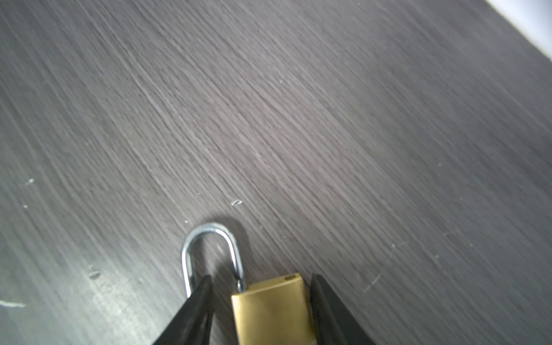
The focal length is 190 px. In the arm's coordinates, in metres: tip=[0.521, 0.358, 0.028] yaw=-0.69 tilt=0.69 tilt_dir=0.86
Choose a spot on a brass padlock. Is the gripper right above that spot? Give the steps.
Brass padlock: pixel (271, 304)
Going straight down, the gripper lands at: (261, 284)
Offset right in the image: about 0.005 m
Offset up in the image: about -0.008 m
Image right, in the arm's axes = (cos(yaw), sin(yaw)) = (cos(-0.69), sin(-0.69)) = (0.771, -0.637)
Image up, in the arm's axes = (-sin(yaw), cos(yaw)) = (0.637, 0.771)
Move = offset right * image right + offset up * image up = 0.005 * (0.771, -0.637) + (-0.008) * (0.637, 0.771) = (-0.001, -0.009) m
New position = tip + move = (0.521, 0.358) + (-0.001, -0.009) = (0.520, 0.349) m
Distance to move = sqrt((-0.001)^2 + (-0.009)^2) = 0.009 m
Lined up (within 0.02 m)? 0.009 < 0.02, so yes
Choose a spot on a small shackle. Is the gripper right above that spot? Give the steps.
Small shackle: pixel (208, 228)
Going straight down, the gripper lands at: (261, 284)
Offset right in the image: about -0.028 m
Offset up in the image: about 0.025 m
Image right, in the arm's axes = (cos(yaw), sin(yaw)) = (cos(-0.69), sin(-0.69)) = (0.771, -0.637)
Image up, in the arm's axes = (-sin(yaw), cos(yaw)) = (0.637, 0.771)
Move = offset right * image right + offset up * image up = -0.028 * (0.771, -0.637) + 0.025 * (0.637, 0.771) = (-0.006, 0.037) m
New position = tip + move = (0.521, 0.358) + (-0.006, 0.037) = (0.515, 0.395) m
Distance to move = sqrt((-0.006)^2 + 0.037^2) = 0.037 m
Lined up (within 0.02 m)? 0.037 >= 0.02, so no
